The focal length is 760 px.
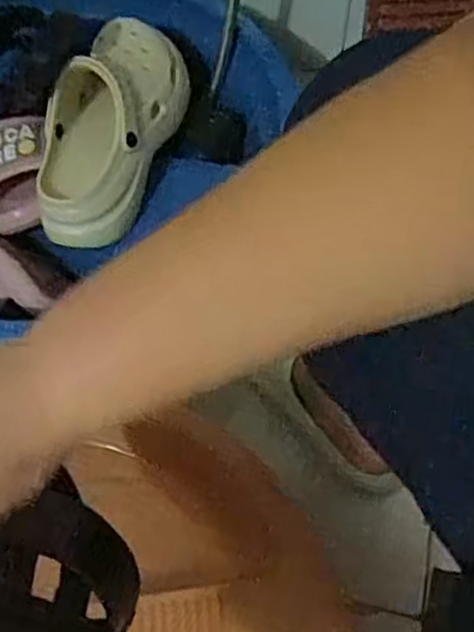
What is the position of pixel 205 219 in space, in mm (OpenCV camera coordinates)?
(-12, -37, 289)

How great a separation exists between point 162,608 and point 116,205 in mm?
368

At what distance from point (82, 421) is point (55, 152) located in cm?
49.3

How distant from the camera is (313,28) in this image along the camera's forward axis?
1.01 metres

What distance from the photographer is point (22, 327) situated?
2.156 ft

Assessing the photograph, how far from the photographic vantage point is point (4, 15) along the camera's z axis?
833mm

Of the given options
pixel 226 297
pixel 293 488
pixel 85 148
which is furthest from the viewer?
pixel 85 148

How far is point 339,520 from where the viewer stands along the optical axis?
545 mm

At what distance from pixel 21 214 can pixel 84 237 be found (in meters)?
0.11

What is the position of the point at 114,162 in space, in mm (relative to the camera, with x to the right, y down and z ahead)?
(-121, -151, 741)

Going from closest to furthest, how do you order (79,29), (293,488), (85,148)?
(293,488) → (85,148) → (79,29)

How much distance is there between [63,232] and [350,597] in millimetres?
421

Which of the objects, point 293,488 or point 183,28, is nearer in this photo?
point 293,488

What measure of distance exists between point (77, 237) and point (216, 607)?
0.37 m

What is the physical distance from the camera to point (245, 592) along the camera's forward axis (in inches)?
22.49

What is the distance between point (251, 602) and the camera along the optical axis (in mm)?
566

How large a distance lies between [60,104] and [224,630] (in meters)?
0.51

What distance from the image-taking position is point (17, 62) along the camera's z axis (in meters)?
0.83

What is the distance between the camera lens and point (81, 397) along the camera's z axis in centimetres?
28.9

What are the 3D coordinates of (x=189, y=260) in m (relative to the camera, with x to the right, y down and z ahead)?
(-0.018, -0.021, 0.290)

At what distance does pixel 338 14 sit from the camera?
986 millimetres
